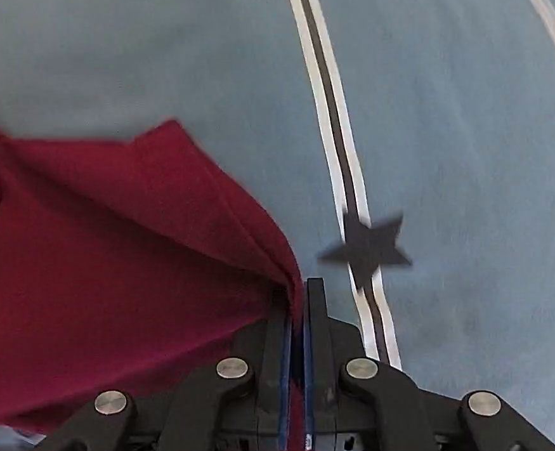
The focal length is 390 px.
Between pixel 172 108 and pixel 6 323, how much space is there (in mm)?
137

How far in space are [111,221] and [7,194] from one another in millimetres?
64

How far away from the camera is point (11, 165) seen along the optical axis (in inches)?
6.55

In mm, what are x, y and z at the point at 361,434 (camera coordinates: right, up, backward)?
(18, -46, -75)

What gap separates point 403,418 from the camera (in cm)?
7.0

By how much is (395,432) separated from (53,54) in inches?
9.68

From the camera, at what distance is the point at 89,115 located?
0.606 feet

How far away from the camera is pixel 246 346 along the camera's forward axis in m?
0.100

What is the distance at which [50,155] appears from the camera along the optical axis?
0.166 metres

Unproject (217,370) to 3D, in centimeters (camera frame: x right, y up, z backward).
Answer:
(-1.4, -3.4, -8.7)

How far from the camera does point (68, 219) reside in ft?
0.547

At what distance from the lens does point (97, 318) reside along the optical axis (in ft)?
0.510

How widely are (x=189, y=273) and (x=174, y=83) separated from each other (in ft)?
0.327

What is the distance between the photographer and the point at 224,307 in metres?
0.158

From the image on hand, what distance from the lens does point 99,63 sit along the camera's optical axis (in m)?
0.192

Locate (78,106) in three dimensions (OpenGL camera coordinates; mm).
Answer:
(-108, 61, -186)
